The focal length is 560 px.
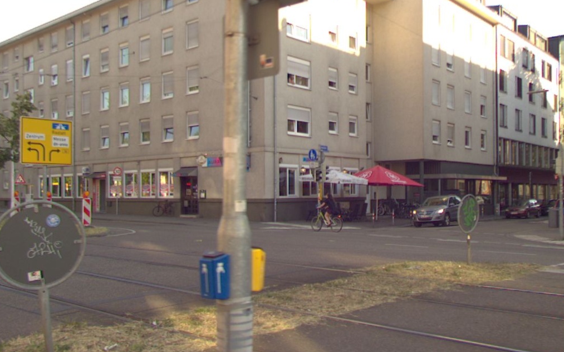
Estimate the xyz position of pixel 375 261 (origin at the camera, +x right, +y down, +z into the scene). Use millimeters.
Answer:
(1987, 1752, 11663)

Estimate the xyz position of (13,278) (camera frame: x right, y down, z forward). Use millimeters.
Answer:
(-4481, 1673, 9467)

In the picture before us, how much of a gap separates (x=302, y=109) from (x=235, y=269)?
22.8 meters

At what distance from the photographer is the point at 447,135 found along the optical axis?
39371mm

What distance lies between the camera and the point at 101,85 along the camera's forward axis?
40.9 metres

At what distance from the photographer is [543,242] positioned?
18.8 metres

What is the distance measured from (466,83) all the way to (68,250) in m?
35.0

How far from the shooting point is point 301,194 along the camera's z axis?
32.0 meters

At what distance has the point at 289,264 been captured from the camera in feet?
34.6

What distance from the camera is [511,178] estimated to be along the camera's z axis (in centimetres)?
4876

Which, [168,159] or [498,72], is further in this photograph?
[498,72]

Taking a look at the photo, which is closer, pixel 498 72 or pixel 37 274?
pixel 37 274

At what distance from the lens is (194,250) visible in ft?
45.5

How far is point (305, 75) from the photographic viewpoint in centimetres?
3244

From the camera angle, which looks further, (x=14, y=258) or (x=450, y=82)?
(x=450, y=82)

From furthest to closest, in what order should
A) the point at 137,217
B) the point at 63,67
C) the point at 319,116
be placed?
the point at 63,67
the point at 137,217
the point at 319,116

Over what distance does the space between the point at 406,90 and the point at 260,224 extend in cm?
1487

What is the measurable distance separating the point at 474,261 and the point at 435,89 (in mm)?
28223

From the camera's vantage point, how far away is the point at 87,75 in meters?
44.6

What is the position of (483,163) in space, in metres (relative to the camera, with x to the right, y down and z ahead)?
(16.15, -0.94, 43.86)

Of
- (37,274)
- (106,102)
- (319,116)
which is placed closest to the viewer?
(37,274)

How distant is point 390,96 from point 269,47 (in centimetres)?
3692

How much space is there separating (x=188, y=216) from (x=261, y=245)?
744 inches
